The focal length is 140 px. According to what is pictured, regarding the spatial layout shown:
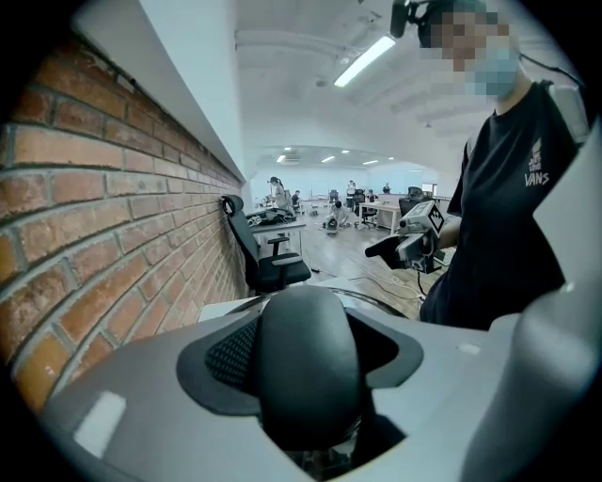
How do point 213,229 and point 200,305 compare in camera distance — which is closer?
point 200,305

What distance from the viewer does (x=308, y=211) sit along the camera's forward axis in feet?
16.482

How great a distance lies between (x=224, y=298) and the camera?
743mm

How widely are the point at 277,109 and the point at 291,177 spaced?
2.771 meters

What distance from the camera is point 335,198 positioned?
4701mm

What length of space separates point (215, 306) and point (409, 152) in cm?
485.4

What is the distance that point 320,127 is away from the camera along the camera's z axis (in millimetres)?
2299

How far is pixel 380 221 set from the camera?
3.669 metres

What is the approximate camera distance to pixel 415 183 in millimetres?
3810

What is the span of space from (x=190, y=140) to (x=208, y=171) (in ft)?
0.952

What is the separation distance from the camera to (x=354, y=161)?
4351 millimetres

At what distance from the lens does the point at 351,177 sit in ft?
15.740

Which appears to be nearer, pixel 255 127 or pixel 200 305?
pixel 200 305

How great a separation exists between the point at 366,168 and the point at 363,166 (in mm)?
177

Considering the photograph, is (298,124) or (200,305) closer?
(200,305)

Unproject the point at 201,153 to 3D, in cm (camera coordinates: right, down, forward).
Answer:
(-55.5, -49.3, 63.8)

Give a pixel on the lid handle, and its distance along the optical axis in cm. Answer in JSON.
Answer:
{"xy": [306, 361], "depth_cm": 6.7}

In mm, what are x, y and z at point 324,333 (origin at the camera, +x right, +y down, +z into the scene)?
(16, 60, 81)
